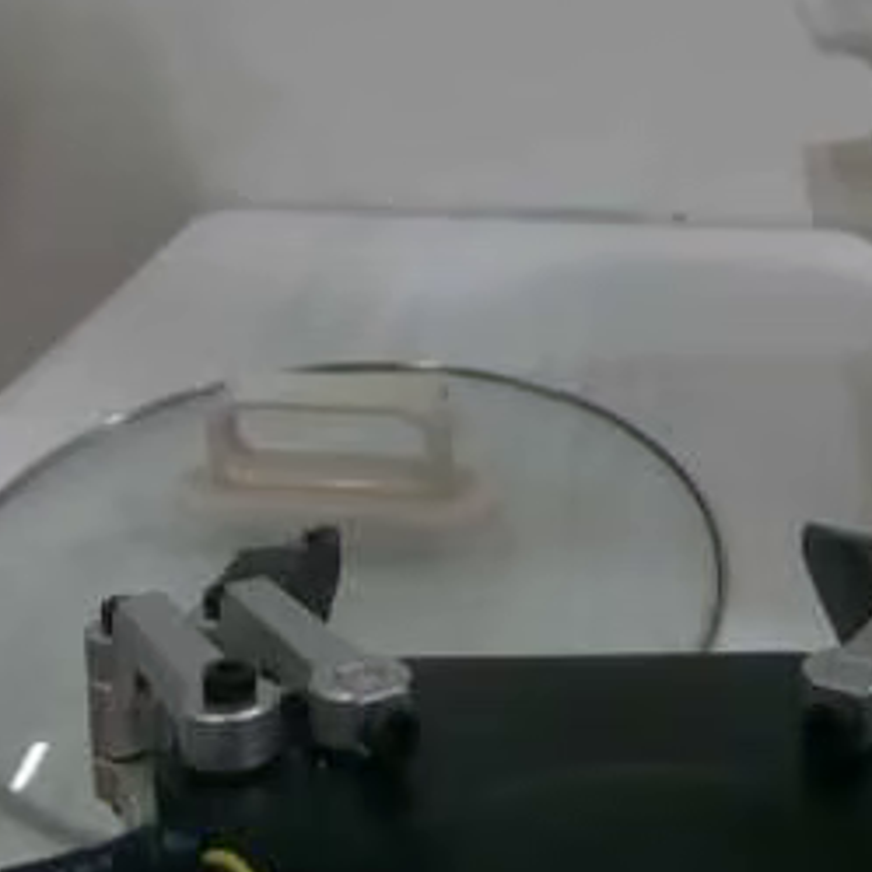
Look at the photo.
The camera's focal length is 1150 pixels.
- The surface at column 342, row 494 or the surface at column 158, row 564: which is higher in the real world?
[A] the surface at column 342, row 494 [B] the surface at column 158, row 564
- A
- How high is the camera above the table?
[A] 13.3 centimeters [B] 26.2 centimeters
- B
